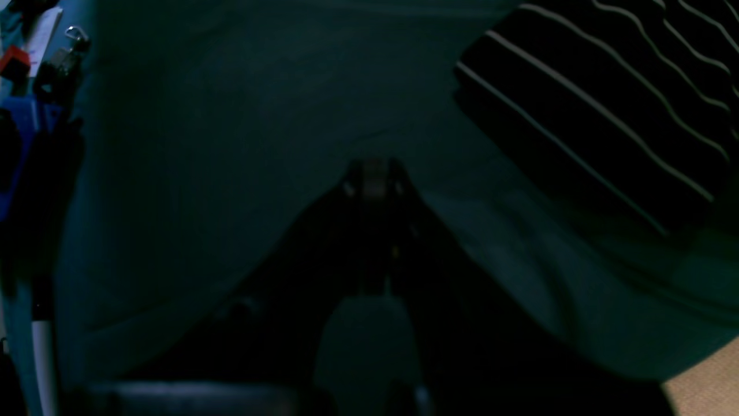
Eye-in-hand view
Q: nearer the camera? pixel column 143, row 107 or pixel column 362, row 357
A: pixel column 362, row 357
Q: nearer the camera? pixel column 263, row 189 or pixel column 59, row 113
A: pixel column 263, row 189
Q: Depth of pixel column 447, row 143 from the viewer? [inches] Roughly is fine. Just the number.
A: 9
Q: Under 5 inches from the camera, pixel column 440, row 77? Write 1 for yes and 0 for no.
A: 0
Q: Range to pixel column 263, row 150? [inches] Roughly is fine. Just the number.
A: 10
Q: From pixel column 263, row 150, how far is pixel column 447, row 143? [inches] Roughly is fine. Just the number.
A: 6
